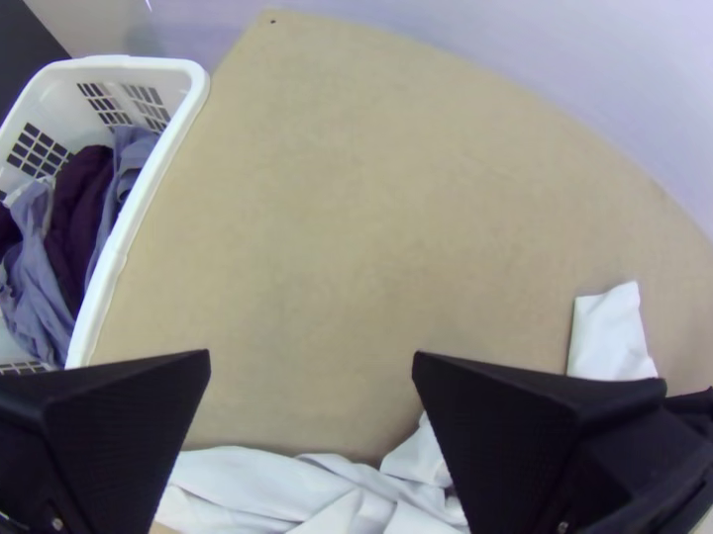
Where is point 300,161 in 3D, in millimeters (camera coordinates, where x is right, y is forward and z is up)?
(-49, 298, 96)

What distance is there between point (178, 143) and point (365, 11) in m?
0.366

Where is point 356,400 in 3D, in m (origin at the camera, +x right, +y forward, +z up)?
(0.002, 0.261, -0.107)

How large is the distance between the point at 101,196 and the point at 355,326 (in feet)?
1.258

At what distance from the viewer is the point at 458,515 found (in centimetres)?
18.7

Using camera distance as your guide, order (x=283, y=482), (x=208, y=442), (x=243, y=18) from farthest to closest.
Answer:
(x=243, y=18) > (x=208, y=442) > (x=283, y=482)

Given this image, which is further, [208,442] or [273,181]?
[273,181]

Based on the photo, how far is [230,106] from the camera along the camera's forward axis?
0.306 m

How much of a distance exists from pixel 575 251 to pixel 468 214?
0.131 metres

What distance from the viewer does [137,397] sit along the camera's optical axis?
0.190ft

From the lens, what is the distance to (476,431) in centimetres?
7.3

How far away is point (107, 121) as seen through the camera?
1.442 ft

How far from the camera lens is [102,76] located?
326 mm

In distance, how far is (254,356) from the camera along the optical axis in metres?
0.261

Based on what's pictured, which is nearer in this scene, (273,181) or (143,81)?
(273,181)

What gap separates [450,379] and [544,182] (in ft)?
1.024

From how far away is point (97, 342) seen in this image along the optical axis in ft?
0.813

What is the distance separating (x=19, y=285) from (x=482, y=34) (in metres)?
0.743

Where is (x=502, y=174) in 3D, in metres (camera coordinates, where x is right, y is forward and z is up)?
(0.149, 0.313, 0.092)

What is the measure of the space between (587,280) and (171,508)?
0.440m

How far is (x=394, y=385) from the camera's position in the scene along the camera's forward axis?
266 mm

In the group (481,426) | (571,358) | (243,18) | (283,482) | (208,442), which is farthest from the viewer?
(243,18)

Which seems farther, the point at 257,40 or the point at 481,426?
the point at 257,40
